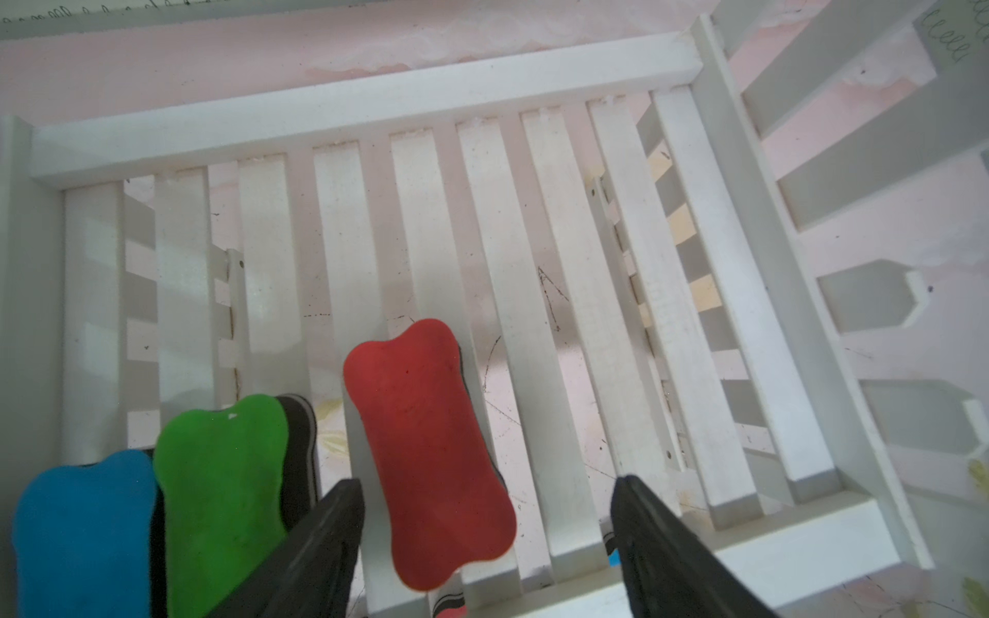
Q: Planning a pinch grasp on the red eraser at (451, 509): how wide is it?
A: 32mm
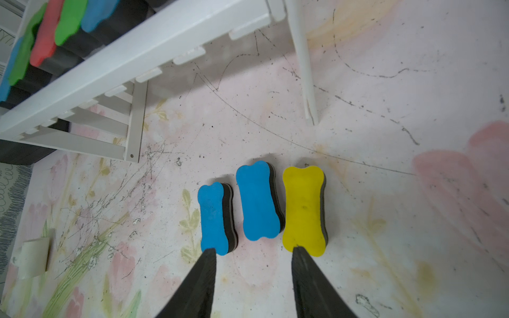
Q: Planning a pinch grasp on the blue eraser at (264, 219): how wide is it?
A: 36mm
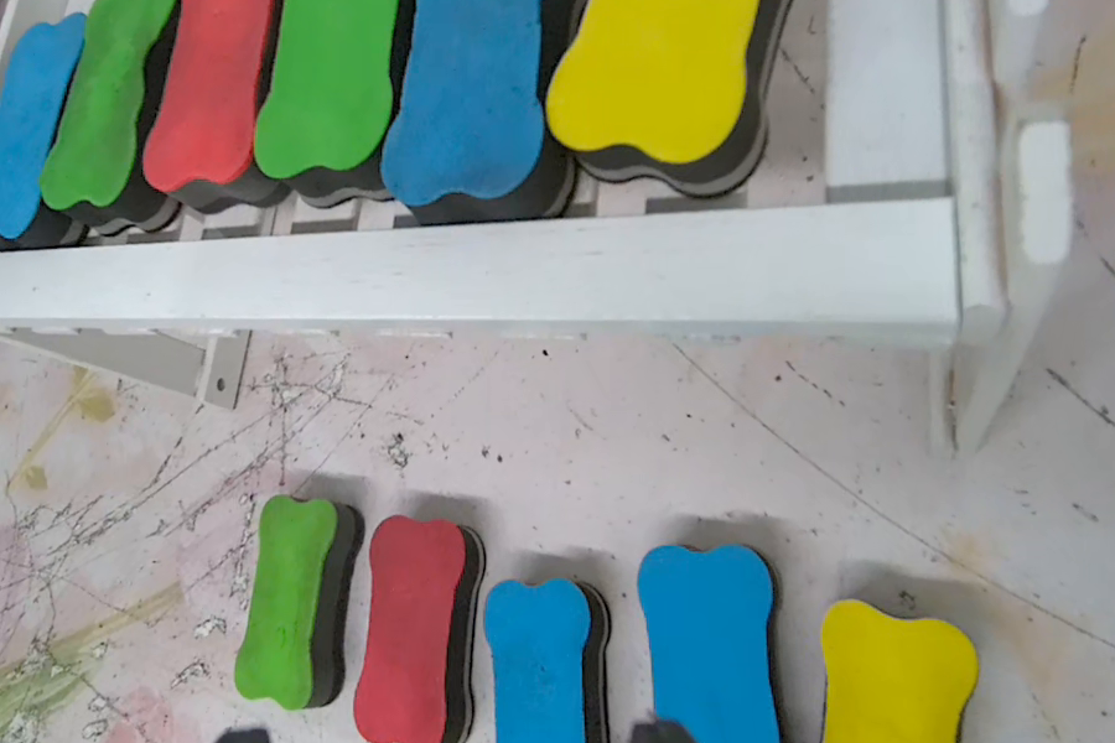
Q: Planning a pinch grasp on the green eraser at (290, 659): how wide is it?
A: 38mm
